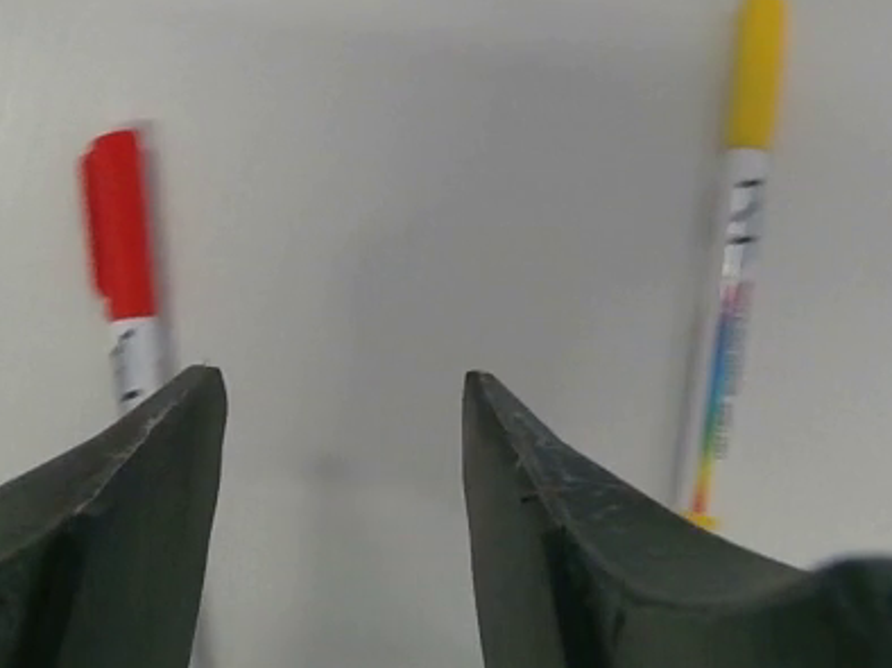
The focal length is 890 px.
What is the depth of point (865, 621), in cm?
3.3
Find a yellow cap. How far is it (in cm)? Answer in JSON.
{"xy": [766, 10], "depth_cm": 22.7}
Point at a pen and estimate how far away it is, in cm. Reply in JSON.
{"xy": [725, 309], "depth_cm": 22.2}
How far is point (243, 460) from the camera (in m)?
0.203
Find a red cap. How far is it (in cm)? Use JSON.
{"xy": [116, 191], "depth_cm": 19.8}
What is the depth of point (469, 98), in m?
0.220
